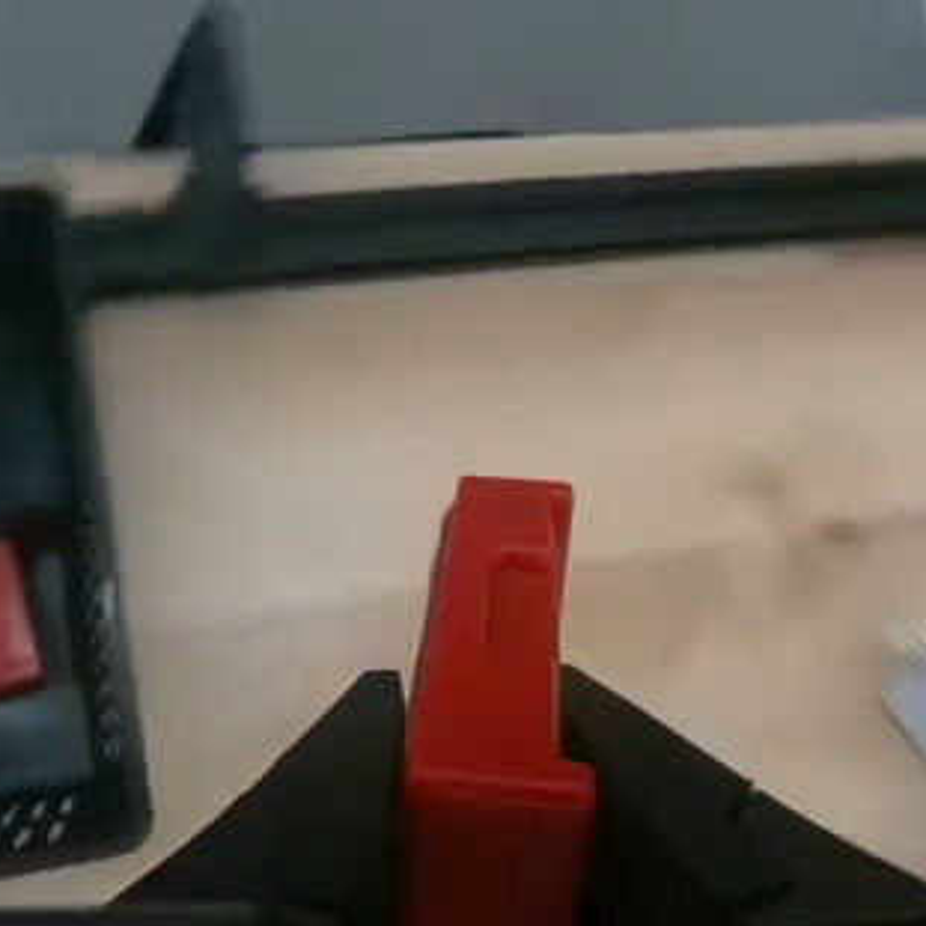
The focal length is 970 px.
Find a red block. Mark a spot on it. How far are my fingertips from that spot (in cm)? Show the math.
Where the fingertips would meet: pixel (476, 714), depth: about 11.0 cm
Red block: pixel (492, 757), depth: about 7.7 cm
Ahead = object depth - fingertip depth = 7.7 - 11.0 = -3.3 cm
Right of the fingertips: about -0.2 cm
Down from the fingertips: about -0.2 cm
Total distance = sqrt(ahead^2 + right^2 + down^2) = sqrt((-3.3)^2 + (-0.2)^2 + (-0.2)^2) = 3.3 cm
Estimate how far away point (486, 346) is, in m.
0.297
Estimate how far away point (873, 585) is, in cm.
30.5
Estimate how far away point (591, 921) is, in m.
0.079
